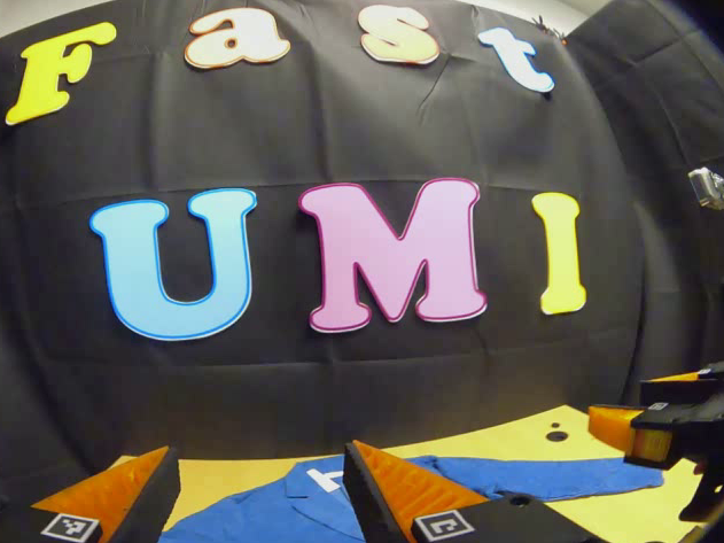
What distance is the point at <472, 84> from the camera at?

About 0.762 m.

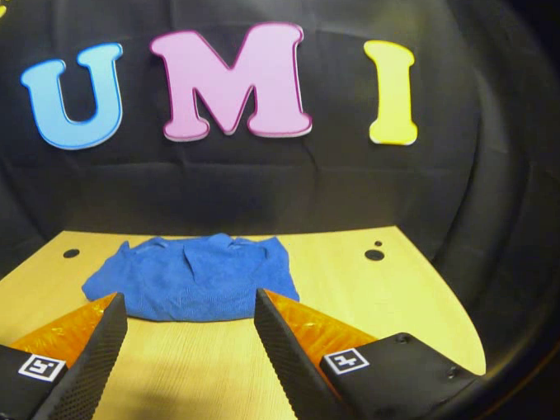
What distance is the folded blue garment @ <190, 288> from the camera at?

About 0.518 m.

